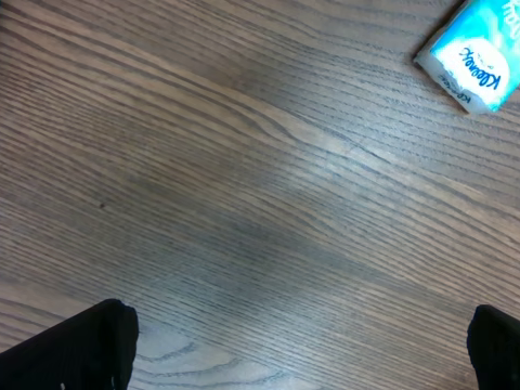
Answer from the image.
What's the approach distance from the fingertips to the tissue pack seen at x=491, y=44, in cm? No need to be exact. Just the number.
13
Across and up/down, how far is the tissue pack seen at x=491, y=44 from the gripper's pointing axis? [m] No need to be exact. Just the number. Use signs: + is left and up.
[-0.10, 0.06]
